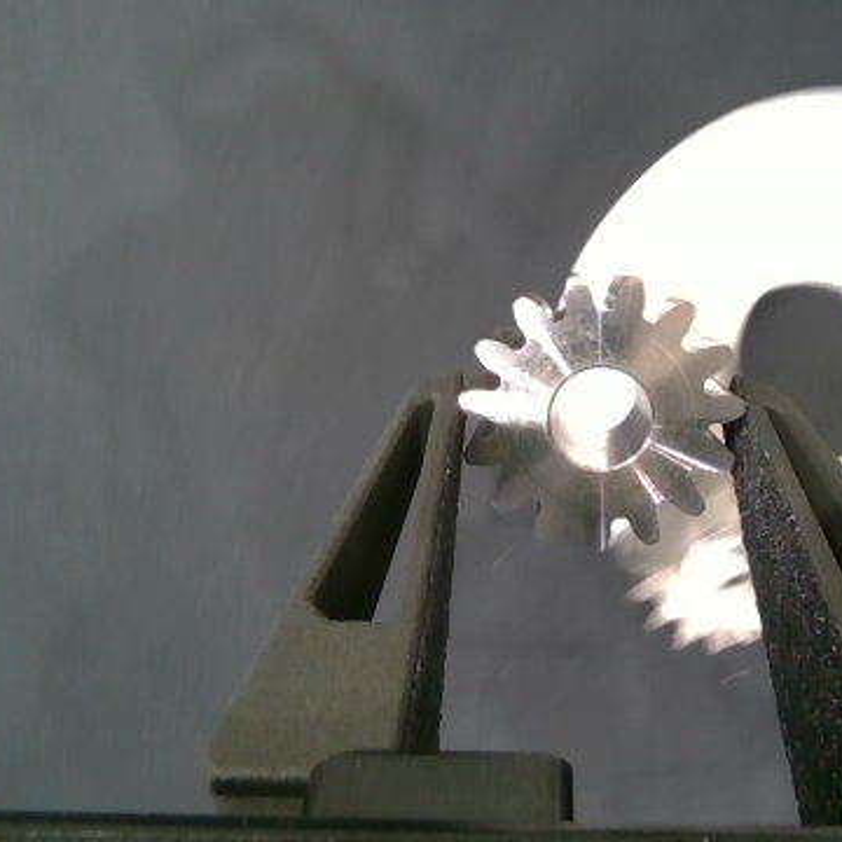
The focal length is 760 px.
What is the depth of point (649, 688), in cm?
21.4
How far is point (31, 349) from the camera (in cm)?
21.6
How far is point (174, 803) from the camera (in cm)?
22.0
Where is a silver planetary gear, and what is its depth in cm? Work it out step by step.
Pixel: (606, 405)
Endpoints: (586, 286), (615, 520)
Size in pixels = sqrt((615 - 586)^2 + (520 - 286)^2) = 236 px
Actual size ≈ 3.5 cm
Distance = focal length * actual size / size in pixels = 760 * 3.5 / 236 = 11.3 cm
